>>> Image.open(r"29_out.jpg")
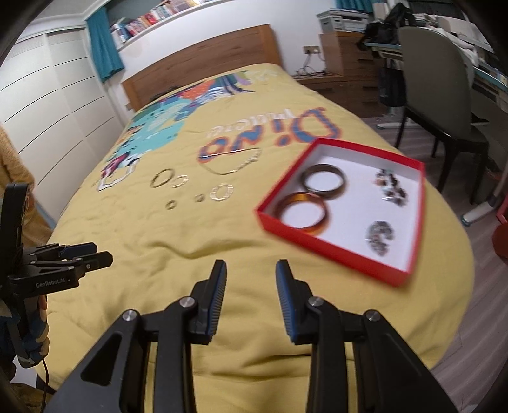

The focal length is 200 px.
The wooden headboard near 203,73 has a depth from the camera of 1426 mm.
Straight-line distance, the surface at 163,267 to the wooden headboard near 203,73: 1827 mm.
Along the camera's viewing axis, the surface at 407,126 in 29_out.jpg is 1171 mm out.
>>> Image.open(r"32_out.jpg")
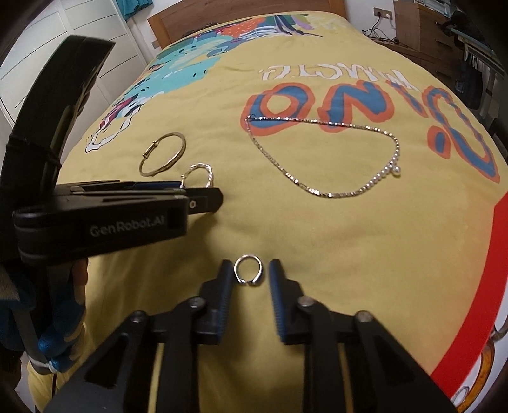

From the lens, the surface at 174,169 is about 181 mm away.
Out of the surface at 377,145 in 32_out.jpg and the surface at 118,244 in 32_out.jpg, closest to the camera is the surface at 118,244 in 32_out.jpg.
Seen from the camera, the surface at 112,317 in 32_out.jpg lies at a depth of 115 mm.
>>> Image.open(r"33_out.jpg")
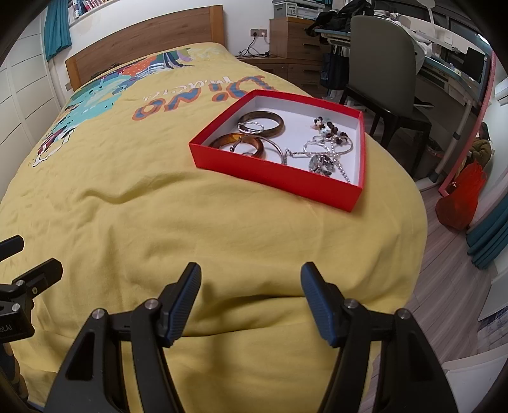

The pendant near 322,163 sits 224 mm from the camera.
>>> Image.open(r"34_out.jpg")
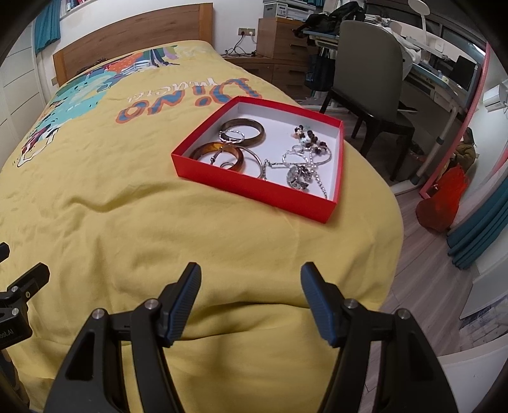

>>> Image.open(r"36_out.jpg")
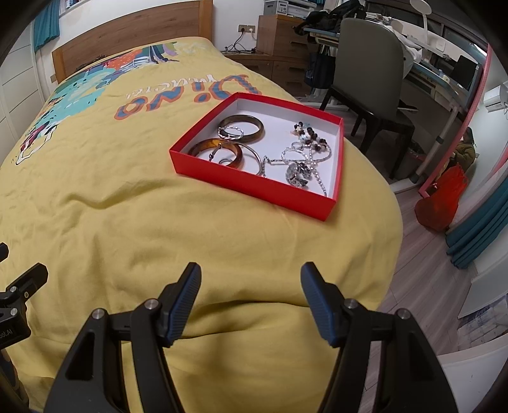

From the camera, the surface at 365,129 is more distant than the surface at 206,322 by 1225 mm.
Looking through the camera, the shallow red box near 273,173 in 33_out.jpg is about 194 mm away.
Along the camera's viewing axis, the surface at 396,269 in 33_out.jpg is 162 mm out.
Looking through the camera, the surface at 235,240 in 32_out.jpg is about 127 mm away.
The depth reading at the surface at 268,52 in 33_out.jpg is 1437 mm.
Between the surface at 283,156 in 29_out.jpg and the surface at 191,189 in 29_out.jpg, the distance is 195 mm.
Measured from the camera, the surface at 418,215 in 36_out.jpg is 841 mm away.
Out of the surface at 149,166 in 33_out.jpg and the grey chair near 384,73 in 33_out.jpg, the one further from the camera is the grey chair near 384,73 in 33_out.jpg.
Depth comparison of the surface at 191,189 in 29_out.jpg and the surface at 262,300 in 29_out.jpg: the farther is the surface at 191,189 in 29_out.jpg.
